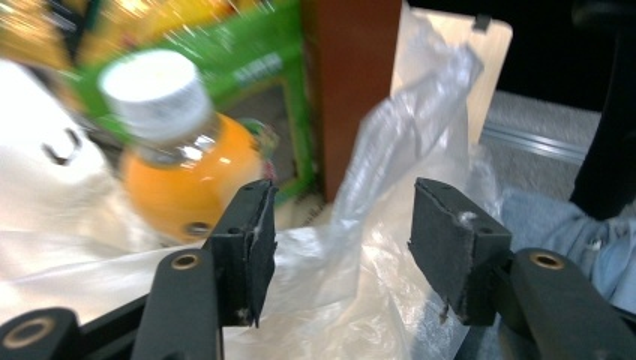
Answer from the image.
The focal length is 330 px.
The surface at (195, 284) and the surface at (96, 168) sit about 31.5 centimeters from each other.
With the surface at (195, 284) set to zero depth, the surface at (483, 81) sits at 32.5 centimeters.
The vector from the surface at (531, 258) to the surface at (579, 264) has a length of 28.5 centimeters.
The camera is separated from the surface at (557, 21) by 97.7 centimeters.
The distance from the camera to the surface at (531, 258) comes out to 6.5 centimeters.
